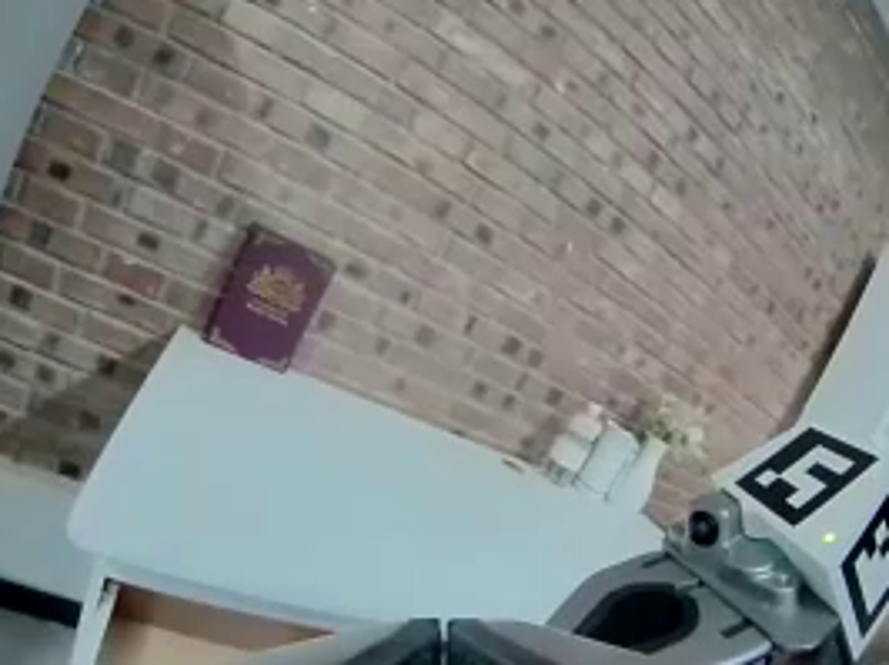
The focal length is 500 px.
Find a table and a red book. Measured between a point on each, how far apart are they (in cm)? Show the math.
Table: at (325, 492), depth ≈ 59.9 cm
Red book: at (262, 299), depth ≈ 82.8 cm
Offset across the image ≈ 31.8 cm
Depth offset = 82.8 − 59.9 = 22.9 cm
Straight-line distance = √(offset across the image² + depth offset²) = √(31.8² + 22.9²) = 39.2 cm
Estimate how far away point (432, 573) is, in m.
0.559
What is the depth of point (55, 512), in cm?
83.4
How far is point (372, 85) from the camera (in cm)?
80.3
